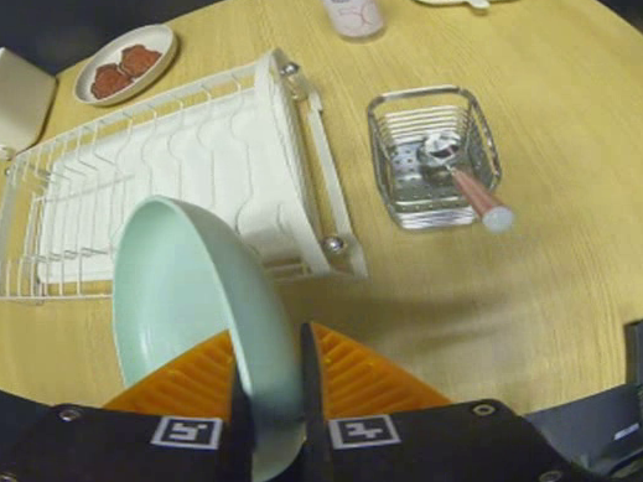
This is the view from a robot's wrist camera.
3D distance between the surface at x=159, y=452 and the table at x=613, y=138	40.6 cm.
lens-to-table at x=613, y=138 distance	29.2 cm.
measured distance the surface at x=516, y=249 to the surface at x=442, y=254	6.1 cm.
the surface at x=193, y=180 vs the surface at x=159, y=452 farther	The surface at x=193, y=180.
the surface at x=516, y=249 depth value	30.0 cm.
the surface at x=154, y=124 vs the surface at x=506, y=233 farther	The surface at x=154, y=124.
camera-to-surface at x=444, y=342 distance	29.6 cm.
